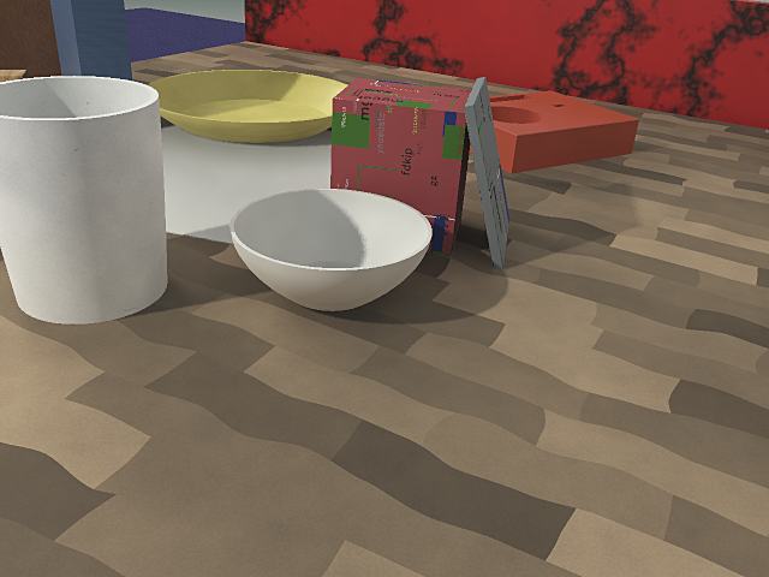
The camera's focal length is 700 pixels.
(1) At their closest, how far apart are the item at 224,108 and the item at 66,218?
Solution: 16.3 cm.
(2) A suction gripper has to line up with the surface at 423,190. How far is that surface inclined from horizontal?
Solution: 90°.
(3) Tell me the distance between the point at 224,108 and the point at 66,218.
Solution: 33.8 cm.
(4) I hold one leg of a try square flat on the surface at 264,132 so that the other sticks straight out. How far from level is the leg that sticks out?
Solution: 50°.
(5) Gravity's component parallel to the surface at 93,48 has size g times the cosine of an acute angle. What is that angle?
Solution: 0°.
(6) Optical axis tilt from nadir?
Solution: 62°.
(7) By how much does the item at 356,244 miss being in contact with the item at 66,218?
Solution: 2.8 cm.
